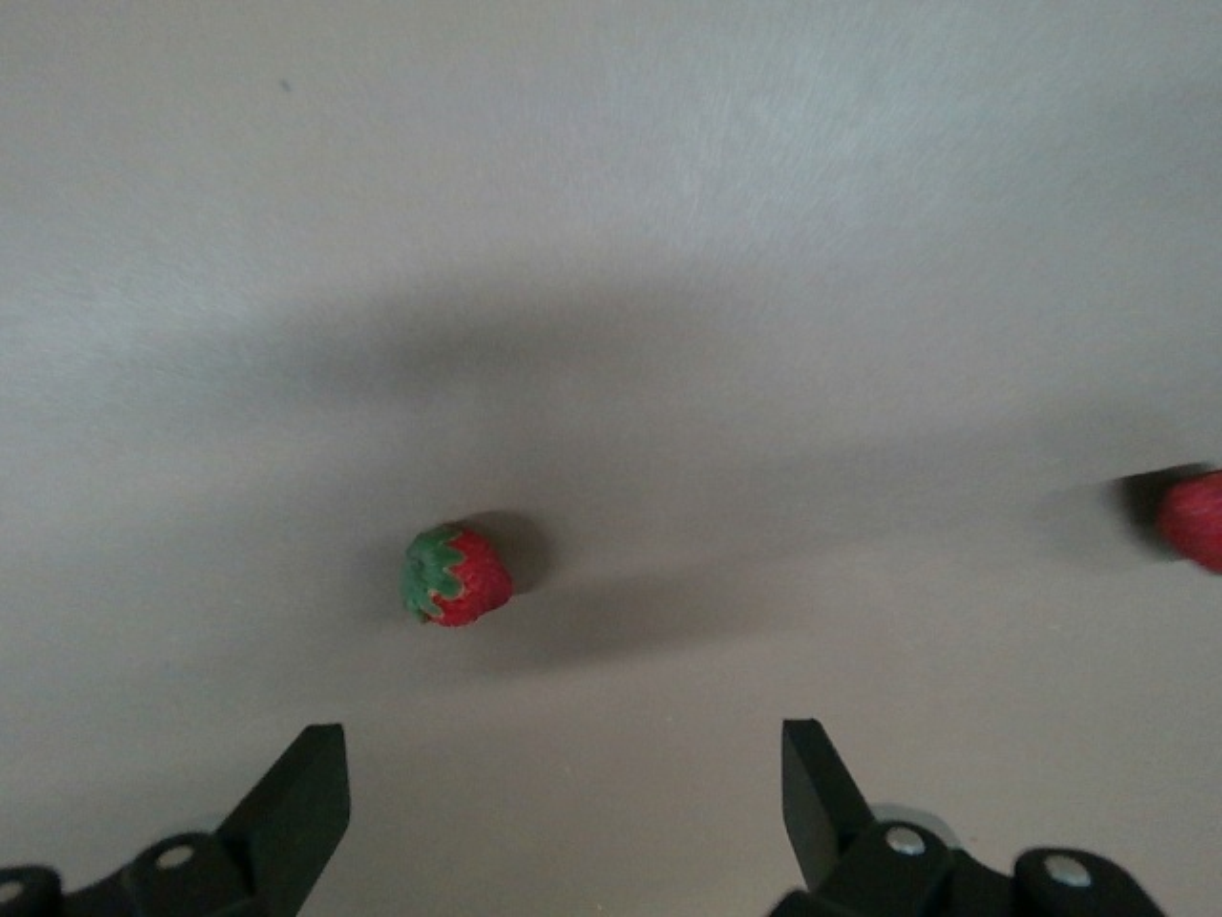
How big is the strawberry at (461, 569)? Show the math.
Physical size ≈ 3.2 cm
Edges: (405, 601), (495, 550)
Size in the image = √((495 − 405)² + (601 − 550)²) = 103 px
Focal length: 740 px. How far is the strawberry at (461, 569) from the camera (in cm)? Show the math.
Distance from the camera = focal length × physical size ÷ size in the image = 740 × 3.2 ÷ 103 = 23.0 cm
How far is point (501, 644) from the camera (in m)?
0.259
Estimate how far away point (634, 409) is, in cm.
23.2
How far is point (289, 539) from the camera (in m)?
0.250
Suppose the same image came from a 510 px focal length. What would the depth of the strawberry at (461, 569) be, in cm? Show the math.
Distance from the camera = focal length × physical size ÷ size in the image = 510 × 3.2 ÷ 103 = 15.8 cm
